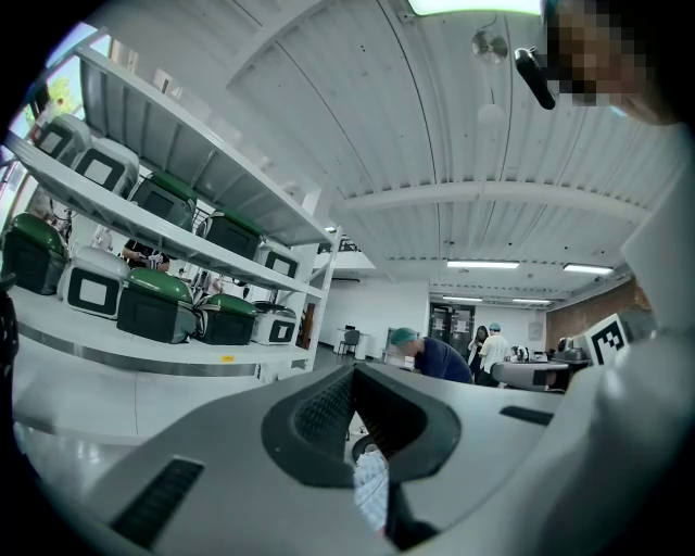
Operator: Out of the spot at pixel (462, 154) and the spot at pixel (386, 212), which is closer in?
Robot: The spot at pixel (462, 154)
Operator: For this image, determine the depth of the spot at pixel (291, 146). No need to be exact.
Robot: Around 5 ft
Operator: How far away does the spot at pixel (220, 311) sit from the point where this was shot? No need to be exact.
Robot: Around 2 ft
